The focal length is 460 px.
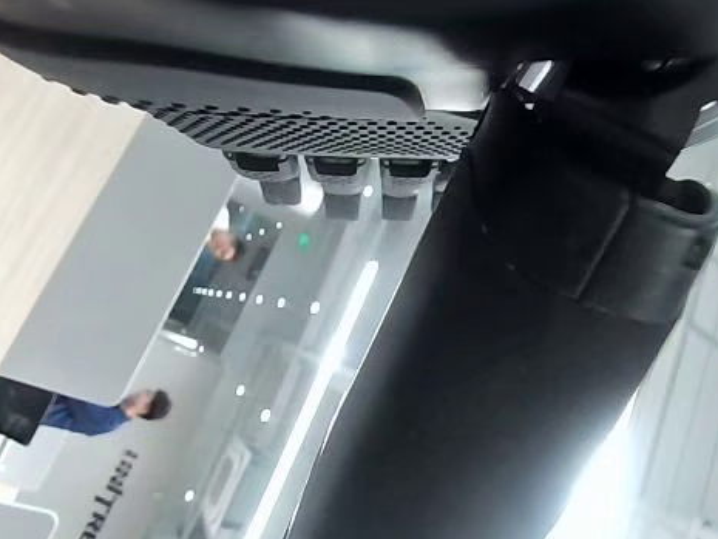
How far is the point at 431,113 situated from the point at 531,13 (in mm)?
23

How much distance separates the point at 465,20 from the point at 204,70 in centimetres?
2.9

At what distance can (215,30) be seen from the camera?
0.048 meters

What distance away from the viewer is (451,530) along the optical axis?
5.9 centimetres

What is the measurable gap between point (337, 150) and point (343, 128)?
17 millimetres

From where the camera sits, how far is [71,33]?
5.1 cm

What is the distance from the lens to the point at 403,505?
0.198ft

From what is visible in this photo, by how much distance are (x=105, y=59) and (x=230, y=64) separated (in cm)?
1.3

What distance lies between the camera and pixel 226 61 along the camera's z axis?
53mm

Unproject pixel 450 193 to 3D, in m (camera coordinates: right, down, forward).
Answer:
(0.013, -0.010, 0.063)

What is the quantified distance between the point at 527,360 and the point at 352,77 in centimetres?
3.9

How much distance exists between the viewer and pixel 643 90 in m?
0.049

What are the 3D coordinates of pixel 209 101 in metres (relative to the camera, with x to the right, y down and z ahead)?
(-0.020, -0.023, 0.067)

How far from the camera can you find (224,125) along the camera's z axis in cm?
8.6

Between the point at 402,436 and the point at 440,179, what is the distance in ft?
0.264

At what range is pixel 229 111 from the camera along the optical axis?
7.4 centimetres

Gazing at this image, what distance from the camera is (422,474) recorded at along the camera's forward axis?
0.059 metres

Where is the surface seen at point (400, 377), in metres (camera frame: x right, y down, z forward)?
(0.005, 0.014, 0.059)
